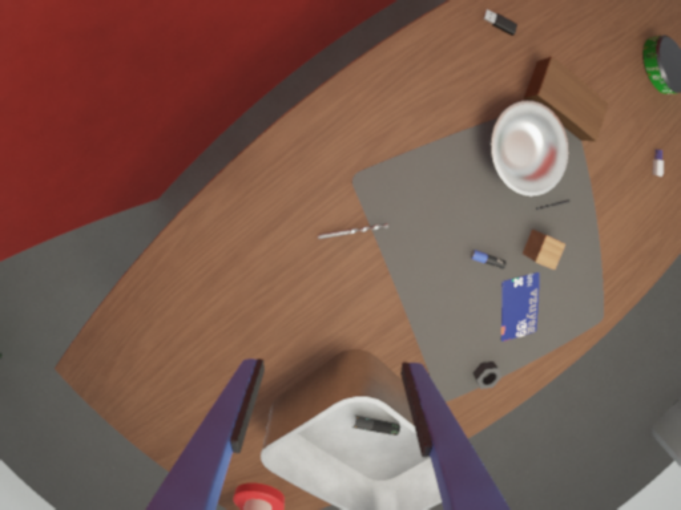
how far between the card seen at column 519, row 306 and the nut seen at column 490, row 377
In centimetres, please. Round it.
about 11 cm
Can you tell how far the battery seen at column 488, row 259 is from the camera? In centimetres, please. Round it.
about 34 cm
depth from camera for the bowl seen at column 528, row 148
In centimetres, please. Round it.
about 31 cm
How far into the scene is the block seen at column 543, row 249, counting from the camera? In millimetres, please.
about 320 mm
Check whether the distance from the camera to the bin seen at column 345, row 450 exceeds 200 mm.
yes
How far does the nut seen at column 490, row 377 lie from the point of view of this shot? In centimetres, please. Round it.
about 40 cm
